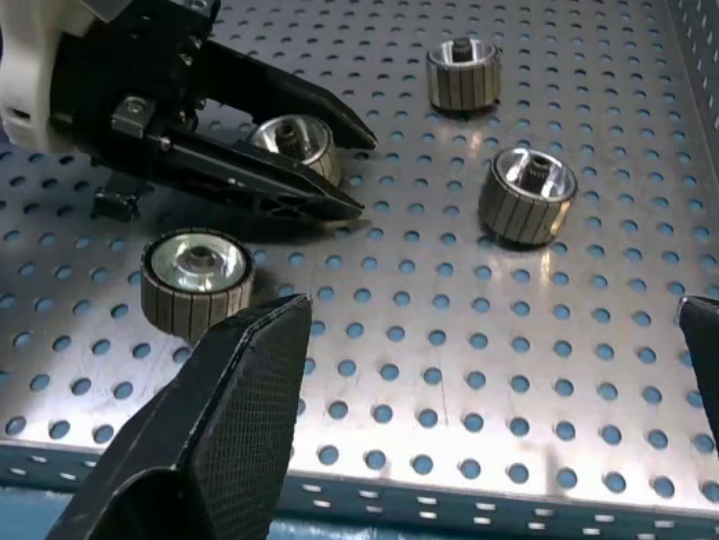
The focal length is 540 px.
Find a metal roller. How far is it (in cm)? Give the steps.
Location: (529, 191)
Edges: (509, 242), (542, 153)
Apparent span = sqrt((542 - 509)^2 + (242 - 153)^2) = 95 px
True span: about 3.9 cm
Depth = focal length * true span / apparent span = 540 * 3.9 / 95 = 22.2 cm
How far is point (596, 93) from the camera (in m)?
0.28
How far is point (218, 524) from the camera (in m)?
0.06
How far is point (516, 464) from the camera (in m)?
0.17
